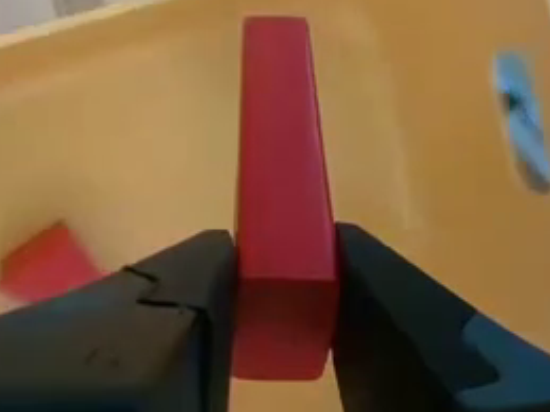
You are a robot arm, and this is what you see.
1. The red bar block located at 283,179 vs the spot at 20,117: is the first one farther from the camera? (yes/no)
No.
2. Quick one: depth of the spot at 427,168? Roughly is fine. Say it as you would aloud.
Twenty-seven centimetres.
3. Find the distance between the spot at 504,385 and the camera. Roughly is fine. Say it as you would aloud.
Six centimetres.
4. Estimate how far the red bar block located at 283,179 lies from the spot at 372,217 in the physical scene. Roughly is fine. Say it as you would aloud.
Seventeen centimetres.
5. What's the distance to the spot at 192,226 from the camera position? Roughly is fine. Say it as you would aloud.
Twenty-five centimetres.
